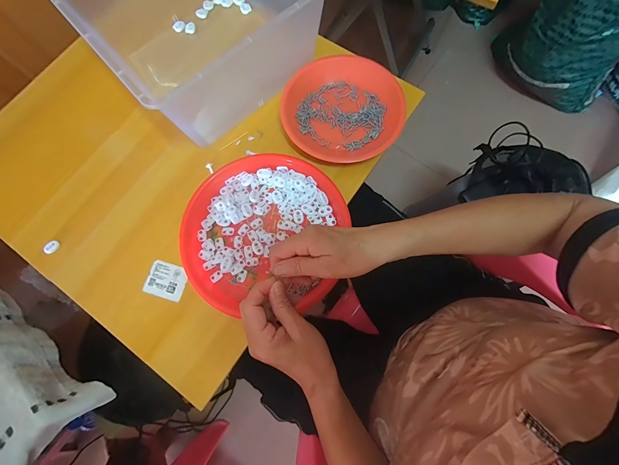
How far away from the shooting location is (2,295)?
0.497 meters

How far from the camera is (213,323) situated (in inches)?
17.07

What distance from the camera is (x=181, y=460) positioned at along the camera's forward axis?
67.1 centimetres

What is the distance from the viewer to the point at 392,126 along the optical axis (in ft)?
1.502

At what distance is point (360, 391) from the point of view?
0.530 metres

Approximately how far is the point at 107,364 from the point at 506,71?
1432mm

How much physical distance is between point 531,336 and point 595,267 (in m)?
0.079

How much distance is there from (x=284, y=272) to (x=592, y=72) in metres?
1.163

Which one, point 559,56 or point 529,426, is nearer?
point 529,426

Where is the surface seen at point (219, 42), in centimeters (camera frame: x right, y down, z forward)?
(-17.7, -37.1, 55.8)

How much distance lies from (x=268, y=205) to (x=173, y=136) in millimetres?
200

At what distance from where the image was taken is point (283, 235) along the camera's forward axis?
42.9 centimetres

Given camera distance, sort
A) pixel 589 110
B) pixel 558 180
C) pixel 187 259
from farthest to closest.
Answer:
pixel 589 110
pixel 558 180
pixel 187 259

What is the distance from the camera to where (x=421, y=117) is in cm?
111.2

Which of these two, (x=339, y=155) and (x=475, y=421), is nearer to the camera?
(x=475, y=421)

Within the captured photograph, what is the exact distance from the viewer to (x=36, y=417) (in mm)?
375

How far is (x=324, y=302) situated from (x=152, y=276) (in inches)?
19.98

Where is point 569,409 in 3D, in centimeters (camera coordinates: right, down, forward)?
(17.7, 12.0, 19.4)

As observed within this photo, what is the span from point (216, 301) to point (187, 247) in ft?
0.303

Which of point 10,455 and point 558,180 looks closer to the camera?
point 10,455

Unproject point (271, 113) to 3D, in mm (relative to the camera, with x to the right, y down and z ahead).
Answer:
(-63, -197, 473)

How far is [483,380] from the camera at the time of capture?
25.1 centimetres

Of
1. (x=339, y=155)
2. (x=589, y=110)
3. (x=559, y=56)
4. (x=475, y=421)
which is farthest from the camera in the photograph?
(x=589, y=110)
